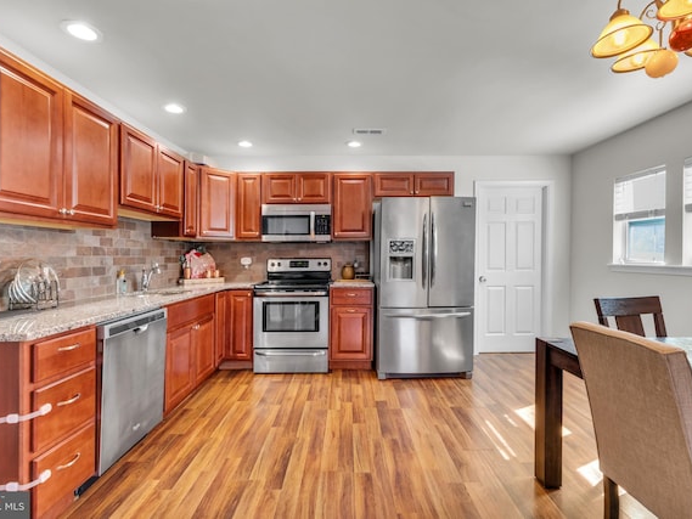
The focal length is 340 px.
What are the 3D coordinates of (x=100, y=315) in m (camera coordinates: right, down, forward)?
(-1.29, 0.29, 1.76)

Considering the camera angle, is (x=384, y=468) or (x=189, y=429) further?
(x=189, y=429)

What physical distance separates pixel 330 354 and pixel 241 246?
1.70m

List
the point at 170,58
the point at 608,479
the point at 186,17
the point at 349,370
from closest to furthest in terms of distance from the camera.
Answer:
the point at 608,479 < the point at 186,17 < the point at 170,58 < the point at 349,370

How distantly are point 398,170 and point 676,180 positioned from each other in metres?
2.44

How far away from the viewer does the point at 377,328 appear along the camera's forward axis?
3.53 m

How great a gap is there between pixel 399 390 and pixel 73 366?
2.45m

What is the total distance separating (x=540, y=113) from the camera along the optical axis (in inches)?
115

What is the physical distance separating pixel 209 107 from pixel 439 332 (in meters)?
2.89

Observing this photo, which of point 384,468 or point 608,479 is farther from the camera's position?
point 384,468

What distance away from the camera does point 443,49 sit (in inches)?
78.3

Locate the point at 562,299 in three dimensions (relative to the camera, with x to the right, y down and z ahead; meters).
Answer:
(2.57, 0.48, 4.17)

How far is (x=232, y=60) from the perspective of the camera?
2.08 meters

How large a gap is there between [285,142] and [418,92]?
1608 millimetres

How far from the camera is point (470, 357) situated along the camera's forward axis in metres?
3.43

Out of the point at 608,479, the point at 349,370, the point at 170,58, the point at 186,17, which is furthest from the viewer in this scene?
the point at 349,370

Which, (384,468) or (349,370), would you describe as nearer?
(384,468)

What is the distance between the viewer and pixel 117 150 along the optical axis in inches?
89.5

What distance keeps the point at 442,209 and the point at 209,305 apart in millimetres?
2411

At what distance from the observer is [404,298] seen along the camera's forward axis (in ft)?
11.2

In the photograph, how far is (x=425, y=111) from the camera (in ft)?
9.30

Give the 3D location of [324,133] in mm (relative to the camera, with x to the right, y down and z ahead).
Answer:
(-217, -1228, 3327)

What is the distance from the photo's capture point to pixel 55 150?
5.80 feet
